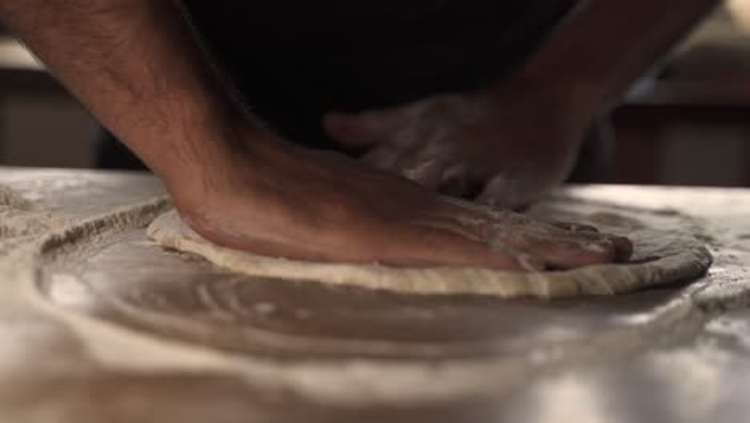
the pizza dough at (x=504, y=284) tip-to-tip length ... 24.0 cm
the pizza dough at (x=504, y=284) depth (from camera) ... 67.6 cm
